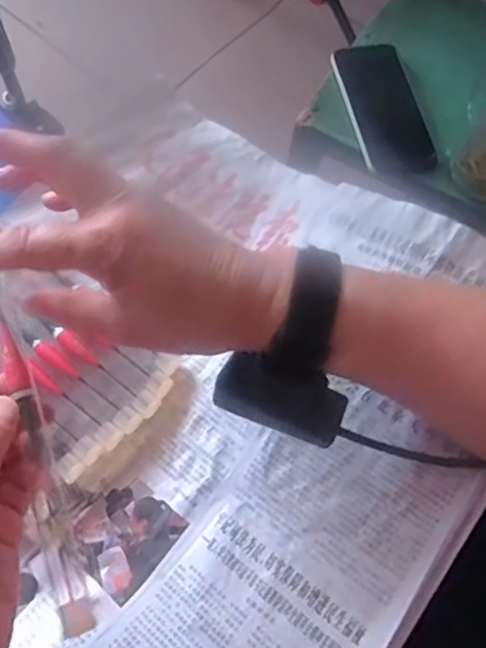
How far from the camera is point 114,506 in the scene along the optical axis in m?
0.40

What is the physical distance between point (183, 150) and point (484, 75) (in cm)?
31.4

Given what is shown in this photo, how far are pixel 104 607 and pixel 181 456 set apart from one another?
9.4 centimetres

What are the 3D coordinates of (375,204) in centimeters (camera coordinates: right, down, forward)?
(8.7, -7.9, 41.0)

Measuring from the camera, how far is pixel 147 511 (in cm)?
39.2

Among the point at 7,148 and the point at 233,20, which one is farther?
the point at 233,20

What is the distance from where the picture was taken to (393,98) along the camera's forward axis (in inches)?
26.11

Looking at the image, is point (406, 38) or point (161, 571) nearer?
point (161, 571)

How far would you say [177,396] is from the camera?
42.0 cm

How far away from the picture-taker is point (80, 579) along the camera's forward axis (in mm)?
366

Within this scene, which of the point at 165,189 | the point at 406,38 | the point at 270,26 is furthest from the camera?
the point at 270,26

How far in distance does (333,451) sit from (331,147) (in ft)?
1.29

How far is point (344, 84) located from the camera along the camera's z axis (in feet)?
2.23

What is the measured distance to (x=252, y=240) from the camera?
1.500 feet

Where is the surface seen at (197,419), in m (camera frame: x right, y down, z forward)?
(-0.030, 0.061, 0.409)

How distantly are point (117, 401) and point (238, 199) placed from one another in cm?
17.4

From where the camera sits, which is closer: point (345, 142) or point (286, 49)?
point (345, 142)

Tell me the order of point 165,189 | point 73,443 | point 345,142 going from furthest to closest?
point 345,142, point 165,189, point 73,443

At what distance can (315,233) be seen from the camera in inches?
16.82

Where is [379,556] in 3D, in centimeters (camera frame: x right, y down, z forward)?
(7.5, 12.6, 34.8)

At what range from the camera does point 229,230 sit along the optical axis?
465mm

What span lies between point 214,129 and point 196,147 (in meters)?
0.02

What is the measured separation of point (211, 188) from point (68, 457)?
0.22 meters
